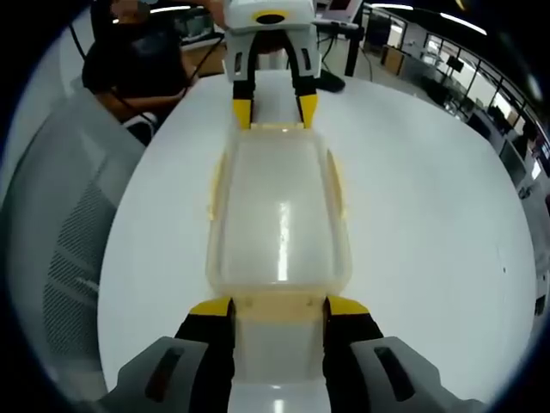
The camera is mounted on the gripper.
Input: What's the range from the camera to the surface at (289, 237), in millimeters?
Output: 136 millimeters
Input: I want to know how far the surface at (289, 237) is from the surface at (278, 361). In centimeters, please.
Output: 9.7 centimeters
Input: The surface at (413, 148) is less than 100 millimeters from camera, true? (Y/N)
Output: N
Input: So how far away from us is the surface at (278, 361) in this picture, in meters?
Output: 0.099 meters
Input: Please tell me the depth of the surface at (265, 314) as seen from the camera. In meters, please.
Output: 0.108 meters
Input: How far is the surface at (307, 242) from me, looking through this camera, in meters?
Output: 0.137 meters
